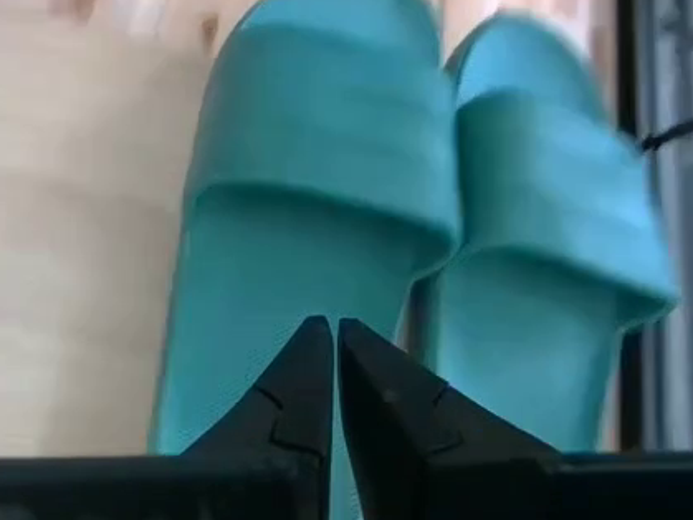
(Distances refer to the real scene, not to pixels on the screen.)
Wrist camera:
Say how far the spot at column 406, row 302 is from the spot at column 477, row 300. No need to be exact.
3 cm.
Say how far the spot at column 366, row 174 is from the spot at column 126, row 128. No need to be exact.
11 cm.
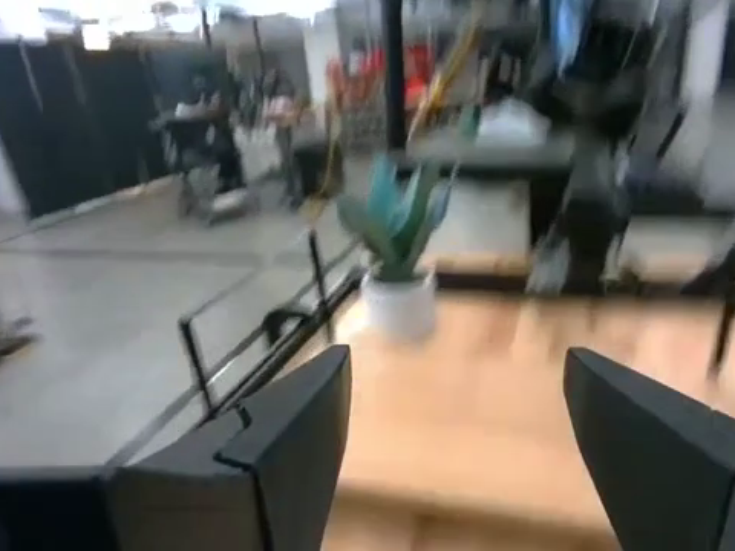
Say how far the spot at column 132, row 271 is from the spot at column 121, row 387. No need to be exact.
111 cm.
Say how far the spot at column 152, row 363 is from the spot at column 16, row 349. No need to be exact.
74 cm.
